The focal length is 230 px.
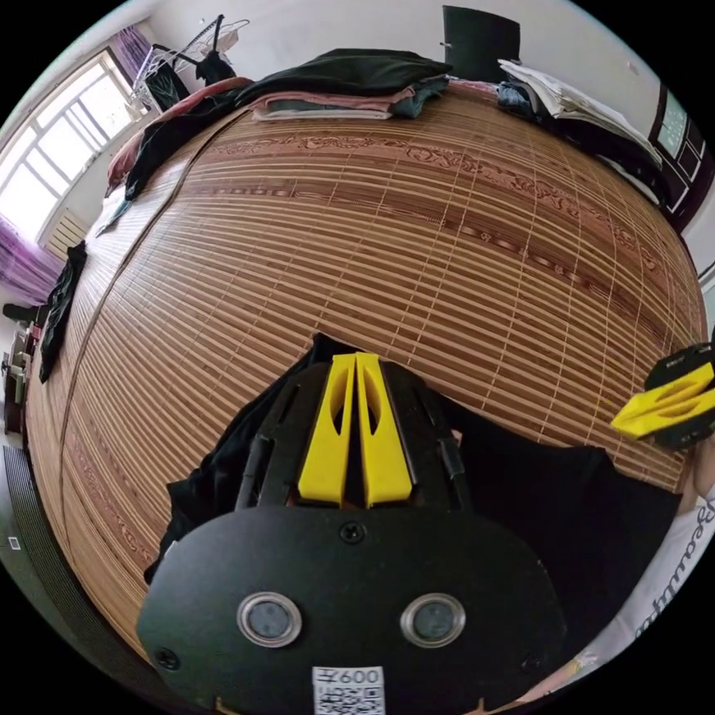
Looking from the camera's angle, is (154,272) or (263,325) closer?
(263,325)

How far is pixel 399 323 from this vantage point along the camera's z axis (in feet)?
0.786

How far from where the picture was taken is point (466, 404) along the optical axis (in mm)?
212

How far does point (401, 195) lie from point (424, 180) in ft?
0.141

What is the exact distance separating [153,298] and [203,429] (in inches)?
10.32

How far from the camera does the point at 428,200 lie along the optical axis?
0.258 metres

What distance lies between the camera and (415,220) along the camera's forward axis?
0.265 meters

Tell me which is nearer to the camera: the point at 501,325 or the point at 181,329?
the point at 501,325

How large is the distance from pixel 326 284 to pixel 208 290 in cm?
18.0

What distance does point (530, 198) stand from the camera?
0.220 m

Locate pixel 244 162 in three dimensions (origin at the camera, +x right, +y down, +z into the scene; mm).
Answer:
(-225, -392, 328)

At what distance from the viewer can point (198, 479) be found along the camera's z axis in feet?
0.683

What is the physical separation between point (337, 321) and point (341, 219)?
0.498 feet

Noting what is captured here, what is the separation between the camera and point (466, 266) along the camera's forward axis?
0.243m

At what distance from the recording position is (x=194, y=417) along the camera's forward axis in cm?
24.0

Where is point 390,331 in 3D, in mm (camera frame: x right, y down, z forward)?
(34, -27, 239)

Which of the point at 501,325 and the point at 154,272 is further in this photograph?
the point at 154,272

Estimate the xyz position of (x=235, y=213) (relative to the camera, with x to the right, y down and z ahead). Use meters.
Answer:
(-0.210, -0.250, 0.319)

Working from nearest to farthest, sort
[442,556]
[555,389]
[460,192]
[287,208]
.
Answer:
[442,556], [555,389], [460,192], [287,208]

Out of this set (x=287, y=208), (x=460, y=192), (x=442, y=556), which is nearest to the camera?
(x=442, y=556)

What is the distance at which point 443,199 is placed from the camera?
0.252 m

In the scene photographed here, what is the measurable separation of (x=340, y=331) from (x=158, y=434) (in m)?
0.292

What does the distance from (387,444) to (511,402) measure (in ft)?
0.643
